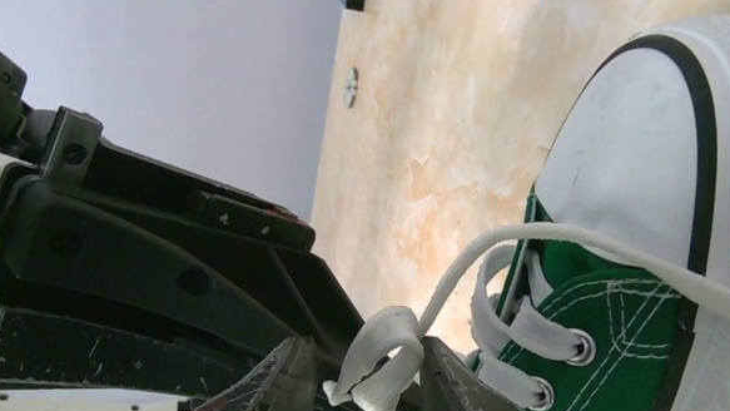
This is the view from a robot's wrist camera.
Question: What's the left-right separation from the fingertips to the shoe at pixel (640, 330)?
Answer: 2.6 inches right

